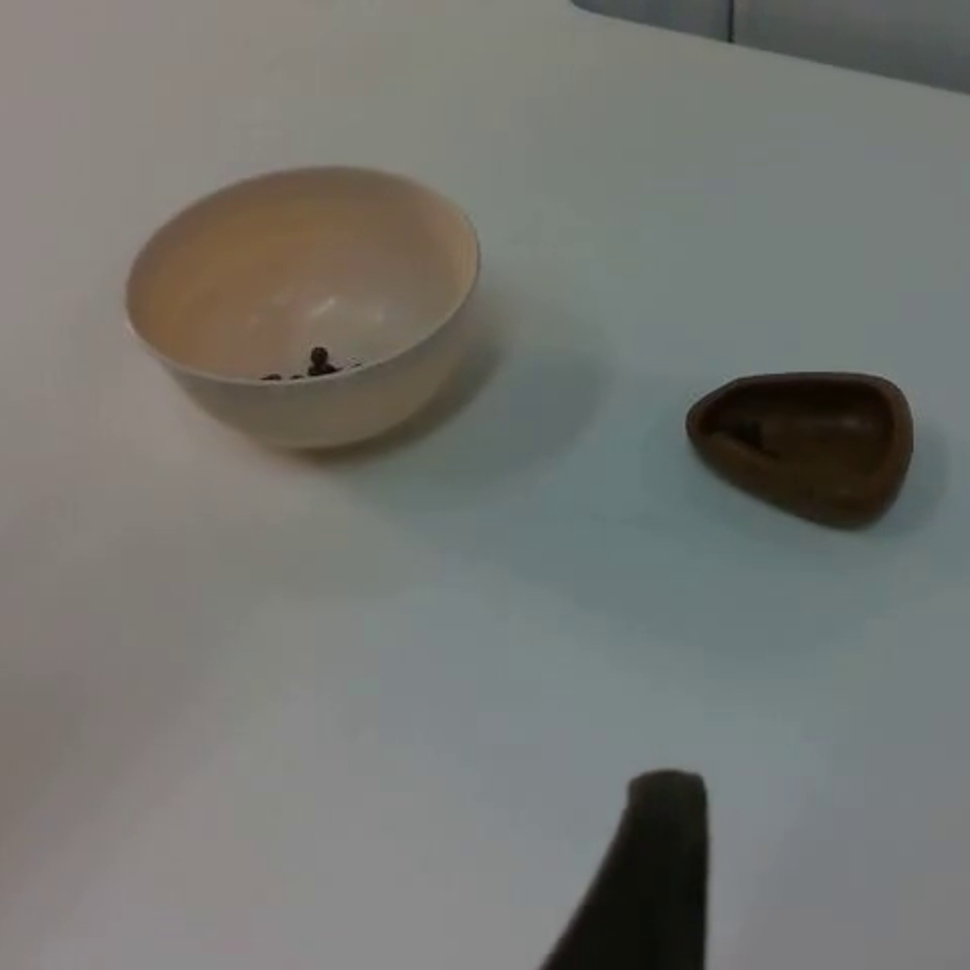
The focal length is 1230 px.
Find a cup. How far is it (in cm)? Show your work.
Pixel: (805, 439)
Opposite edges: (694, 450), (912, 450)
Apparent size = 912 - 694 = 218 px
Physical size ≈ 8.9 cm
Depth = focal length × physical size / apparent size = 1230 × 8.9 / 218 = 50.2 cm
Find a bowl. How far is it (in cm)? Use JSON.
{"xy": [235, 271], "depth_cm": 56.4}
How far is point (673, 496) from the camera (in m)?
0.52
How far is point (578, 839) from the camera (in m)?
0.41
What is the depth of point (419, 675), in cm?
46.0
